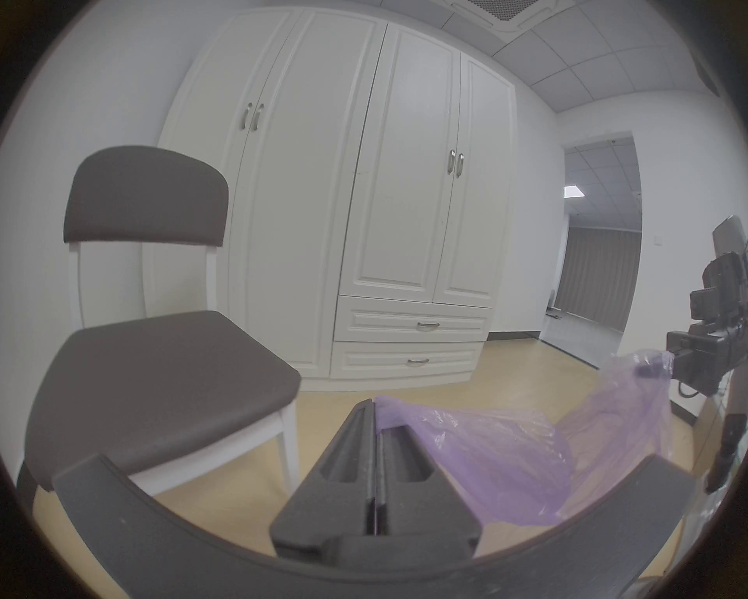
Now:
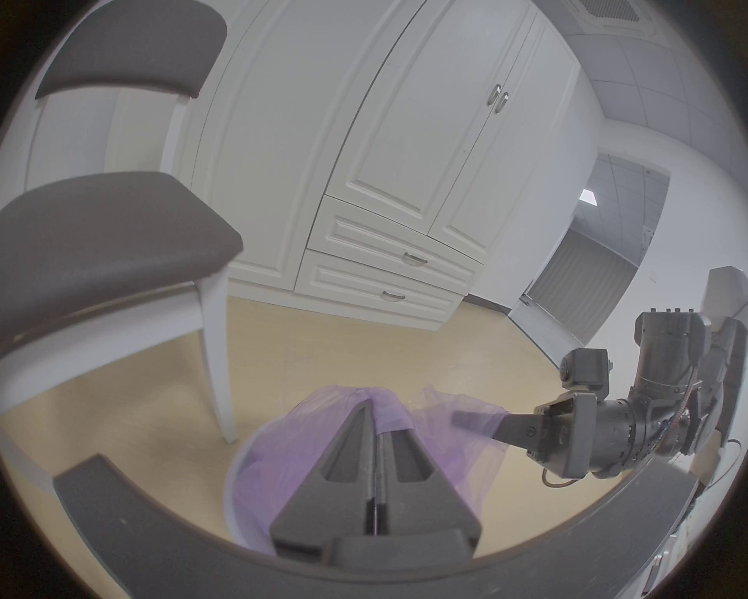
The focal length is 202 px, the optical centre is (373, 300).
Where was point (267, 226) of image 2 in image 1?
[298, 330]
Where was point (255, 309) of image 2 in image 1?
[299, 398]
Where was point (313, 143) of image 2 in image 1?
[319, 257]
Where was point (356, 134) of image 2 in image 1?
[350, 240]
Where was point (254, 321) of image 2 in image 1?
[301, 410]
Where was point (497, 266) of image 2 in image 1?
[511, 297]
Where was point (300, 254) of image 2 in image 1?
[329, 347]
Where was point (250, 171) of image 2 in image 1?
[275, 289]
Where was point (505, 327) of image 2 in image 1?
[539, 352]
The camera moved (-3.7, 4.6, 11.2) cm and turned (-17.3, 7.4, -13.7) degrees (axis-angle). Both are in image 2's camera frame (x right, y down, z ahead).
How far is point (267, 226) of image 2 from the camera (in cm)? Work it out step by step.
Match in image 1: (298, 330)
Lens distortion: too large to triangulate
Depth by eye ~ 55.7 cm
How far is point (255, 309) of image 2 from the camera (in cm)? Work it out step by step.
Match in image 1: (299, 398)
Lens distortion: too large to triangulate
Depth by eye ~ 67.7 cm
